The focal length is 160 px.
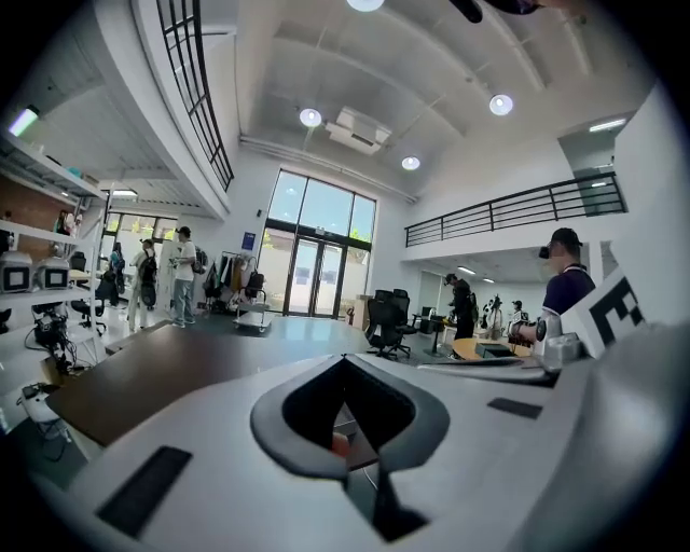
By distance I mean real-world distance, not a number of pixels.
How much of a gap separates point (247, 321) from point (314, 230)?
340.4 centimetres

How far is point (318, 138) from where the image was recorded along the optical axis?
14.567 ft

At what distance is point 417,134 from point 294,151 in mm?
3952

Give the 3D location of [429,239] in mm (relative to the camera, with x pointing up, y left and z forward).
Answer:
(1220, -2920, 5164)

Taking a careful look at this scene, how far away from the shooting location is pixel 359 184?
543.4 cm

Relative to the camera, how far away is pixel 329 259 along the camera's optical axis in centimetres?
537.9

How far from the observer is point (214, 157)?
7.946 ft

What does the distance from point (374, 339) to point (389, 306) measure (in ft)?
1.813

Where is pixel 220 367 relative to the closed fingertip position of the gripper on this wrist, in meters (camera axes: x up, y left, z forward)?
(-0.300, 0.484, 0.378)

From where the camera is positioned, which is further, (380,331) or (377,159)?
(377,159)

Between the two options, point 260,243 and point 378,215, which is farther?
point 378,215

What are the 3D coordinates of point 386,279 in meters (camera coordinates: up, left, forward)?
(-0.163, -1.534, 5.844)

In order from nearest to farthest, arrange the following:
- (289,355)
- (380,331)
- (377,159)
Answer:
(289,355) → (380,331) → (377,159)

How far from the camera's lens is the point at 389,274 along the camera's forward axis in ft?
19.363

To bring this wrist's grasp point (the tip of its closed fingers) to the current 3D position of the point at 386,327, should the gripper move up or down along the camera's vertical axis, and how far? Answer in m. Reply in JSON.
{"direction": "down", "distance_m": 0.735}

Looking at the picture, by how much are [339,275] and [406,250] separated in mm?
2783

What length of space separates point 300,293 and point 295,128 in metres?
5.439

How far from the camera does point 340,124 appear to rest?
3528mm

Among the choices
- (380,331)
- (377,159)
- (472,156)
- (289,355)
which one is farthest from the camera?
(377,159)

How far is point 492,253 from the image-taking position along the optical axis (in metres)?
3.393

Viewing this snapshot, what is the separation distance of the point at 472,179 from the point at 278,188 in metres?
6.002

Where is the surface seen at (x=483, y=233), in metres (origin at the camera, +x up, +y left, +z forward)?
(1.105, -3.655, 3.458)

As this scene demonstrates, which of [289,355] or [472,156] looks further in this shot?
[472,156]

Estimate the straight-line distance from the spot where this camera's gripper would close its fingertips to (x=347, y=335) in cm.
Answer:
398.0

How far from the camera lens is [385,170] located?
5601mm

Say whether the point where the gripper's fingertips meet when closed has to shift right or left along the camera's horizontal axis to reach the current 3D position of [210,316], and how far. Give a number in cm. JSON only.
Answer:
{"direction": "left", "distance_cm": 317.9}

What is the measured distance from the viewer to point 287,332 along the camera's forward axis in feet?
10.838
